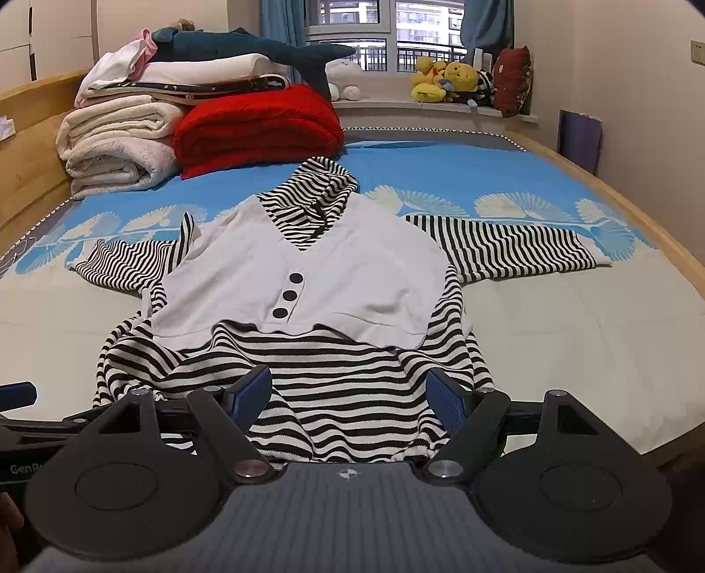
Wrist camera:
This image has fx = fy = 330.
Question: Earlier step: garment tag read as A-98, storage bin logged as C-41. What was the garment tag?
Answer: The garment tag was A-98.

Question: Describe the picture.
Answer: A black gripper with blue-tipped fingers faces a striped top with a pale front panel laid out on a bed, with folded bedding and a window behind.

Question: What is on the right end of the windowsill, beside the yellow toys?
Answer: A dark red cushion

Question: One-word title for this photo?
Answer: Bedroom

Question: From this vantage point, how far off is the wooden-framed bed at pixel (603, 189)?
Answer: 756 mm

